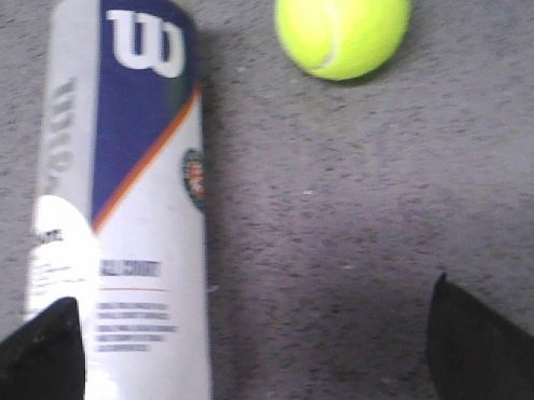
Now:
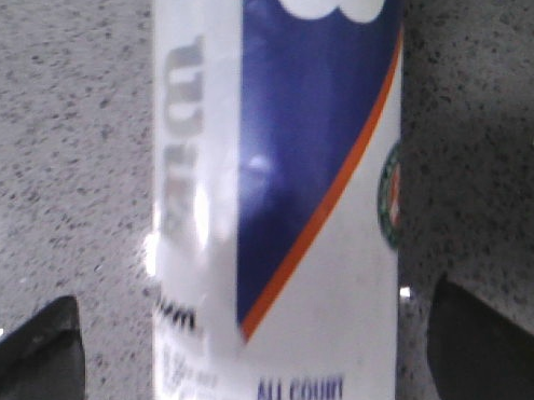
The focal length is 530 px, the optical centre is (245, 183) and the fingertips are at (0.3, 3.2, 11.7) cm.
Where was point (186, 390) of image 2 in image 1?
[50, 279]
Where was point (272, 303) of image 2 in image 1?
[112, 213]
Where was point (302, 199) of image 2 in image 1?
[130, 156]
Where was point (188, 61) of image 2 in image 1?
[65, 91]
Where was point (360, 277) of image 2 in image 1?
[171, 207]
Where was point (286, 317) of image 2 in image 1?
[121, 222]
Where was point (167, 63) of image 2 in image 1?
[53, 95]
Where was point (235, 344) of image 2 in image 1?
[88, 237]
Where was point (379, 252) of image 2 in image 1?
[183, 197]
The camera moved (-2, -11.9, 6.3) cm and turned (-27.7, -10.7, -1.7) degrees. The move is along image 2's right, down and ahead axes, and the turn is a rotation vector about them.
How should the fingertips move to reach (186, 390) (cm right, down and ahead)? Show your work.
In image 1: (50, 279)
Lens distortion: small
With the camera's turn undone = (50, 279) rotated by (27.7, 10.7, 1.7) degrees = (155, 13)
Disparity in y = 13 - 390 = -377 px
Pixels from centre = 13 - 183 = -170 px
Depth = (focal length · move down - pixels from centre · move ahead) / disparity = (530 · (-11.9) - (-170) · 6.3) / (-377) = (-6307 - (-1071)) / (-377) = -5236 / (-377) = 13.9 cm
Right of the camera = (x - centre x) · depth / focal length = (186 - 245) · 13.9 / 530 = -1.5 cm
Down from the camera = (y - centre y) · depth / focal length = (390 - 183) · 13.9 / 530 = 5.4 cm
From the fingertips = (right, down, depth) - fingertips = (-1.5, 5.4, 13.9) - (0.3, 3.2, 11.7) = (-1.8, 2.2, 2.2) cm
Would closing now pinch that exact spot? no
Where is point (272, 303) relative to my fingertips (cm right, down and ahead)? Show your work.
In image 1: (112, 213)
Lens distortion: small
With the camera's turn undone = (112, 213) rotated by (27.7, 10.7, 1.7) degrees = (211, -58)
Disparity in y = -58 - 303 = -361 px
Pixels from centre = -58 - 183 = -241 px
Depth = (focal length · move down - pixels from centre · move ahead) / disparity = (530 · (-11.9) - (-241) · 6.3) / (-361) = (-6307 - (-1518.3)) / (-361) = -4788.7 / (-361) = 13.3 cm
Right of the camera = (x - centre x) · depth / focal length = (272 - 245) · 13.3 / 530 = 0.7 cm
Down from the camera = (y - centre y) · depth / focal length = (303 - 183) · 13.3 / 530 = 3.0 cm
From the fingertips = (right, down, depth) - fingertips = (0.7, 3.0, 13.3) - (0.3, 3.2, 11.7) = (0.4, -0.2, 1.6) cm
Would closing now pinch that exact spot? no
